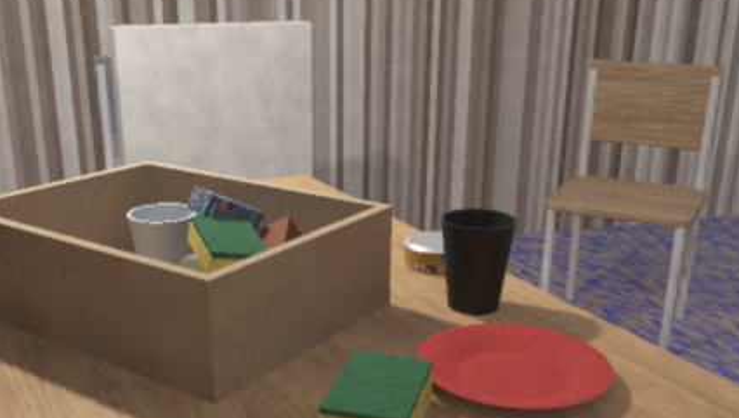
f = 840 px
**Question:** depth from camera for the box @ [222, 209]
Use a full sentence.
**Answer:** Measured from the camera, the box @ [222, 209] is 92.7 centimetres away.

**Question:** Estimate how far from the lens the plate @ [516, 365] is. Use a full sentence.
**Answer:** The z-distance from the camera to the plate @ [516, 365] is 82.9 centimetres.

**Question:** Does the camera see the cup @ [162, 235] from a shorter distance than the sponge @ [377, 406]?
**Answer:** No.

**Question:** What depth would a depth sensor at the camera report for point [184, 226]? Use a full sentence.
**Answer:** From the lens, point [184, 226] is about 101.3 centimetres away.

**Question:** How far does the camera sit from point [365, 217]? Use a full sentence.
**Answer:** Point [365, 217] sits 91.4 centimetres from the camera.

**Question:** Who's farther from the camera here, point [87, 276] or point [299, 167]? Use a full sentence.
**Answer:** From the camera's viewpoint, the farther of point [87, 276] and point [299, 167] is point [299, 167].

**Question:** How far is it from the box @ [222, 209] over to the plate @ [516, 365]? Use a full sentence.
**Answer:** A string stretched from the box @ [222, 209] to the plate @ [516, 365] would measure 35.8 centimetres.

**Question:** What depth does the camera see point [356, 384] at? Use a full sentence.
**Answer:** The scene depth at point [356, 384] is 70.8 centimetres.

